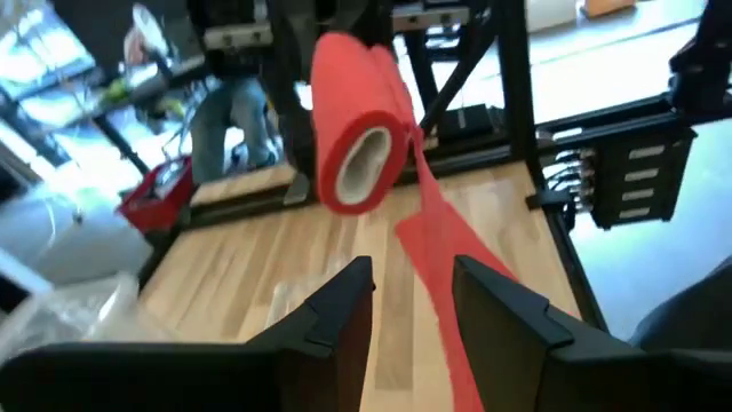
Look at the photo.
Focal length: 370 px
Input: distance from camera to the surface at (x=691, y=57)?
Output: roughly 49.7 centimetres
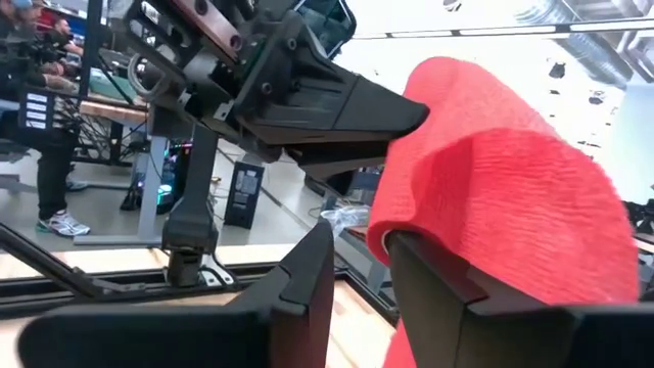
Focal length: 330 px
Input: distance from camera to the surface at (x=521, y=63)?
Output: roughly 367.8 centimetres
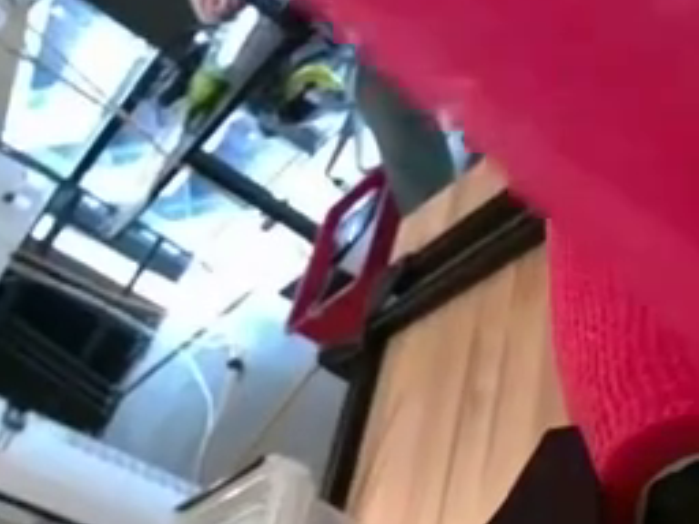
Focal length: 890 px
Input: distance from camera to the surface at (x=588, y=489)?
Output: roughly 8.3 centimetres
